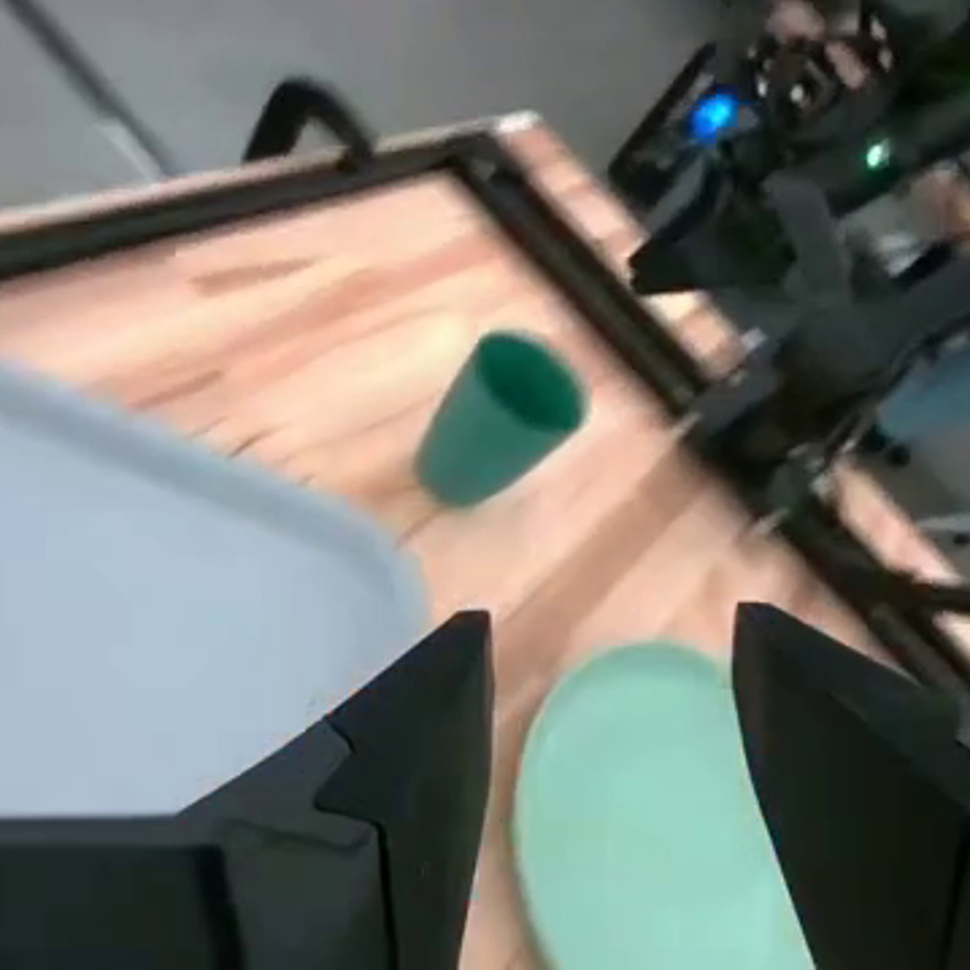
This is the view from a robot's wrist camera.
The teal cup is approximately 2.6 in in width.
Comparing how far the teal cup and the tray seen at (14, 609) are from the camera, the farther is the teal cup.
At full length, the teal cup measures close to 4.5 in.
